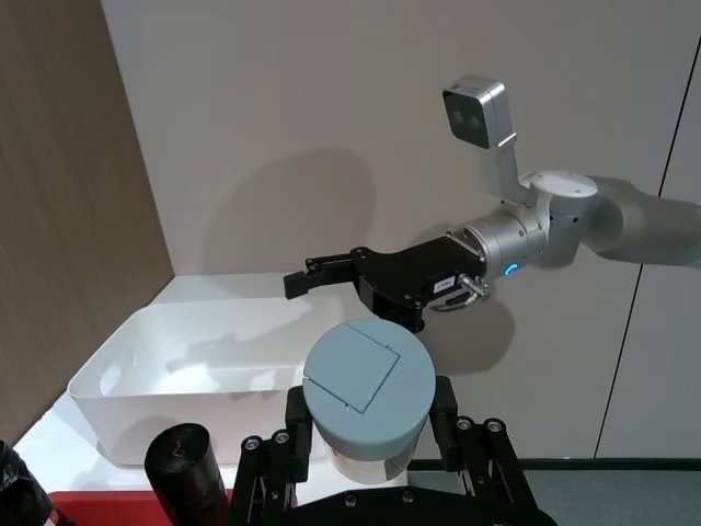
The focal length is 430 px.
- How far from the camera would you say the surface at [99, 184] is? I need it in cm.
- 72.9 cm
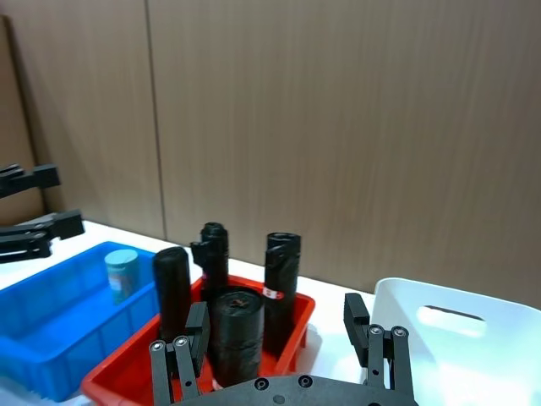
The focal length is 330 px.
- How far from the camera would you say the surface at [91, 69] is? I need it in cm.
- 69.6 cm
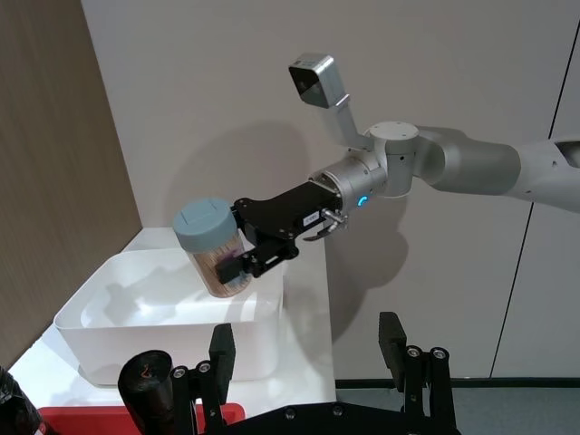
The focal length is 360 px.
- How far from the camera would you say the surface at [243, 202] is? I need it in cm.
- 36.1 cm
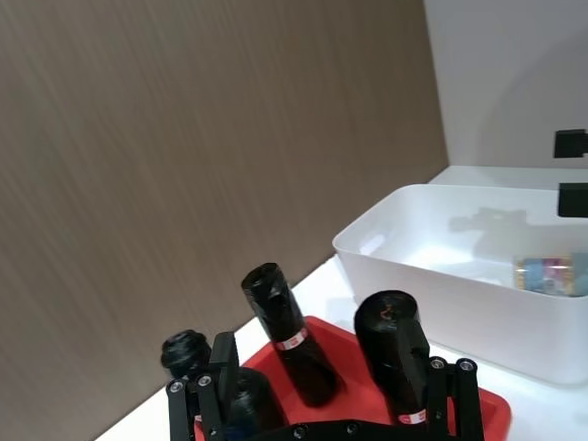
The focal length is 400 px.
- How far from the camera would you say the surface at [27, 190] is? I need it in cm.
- 42.0 cm
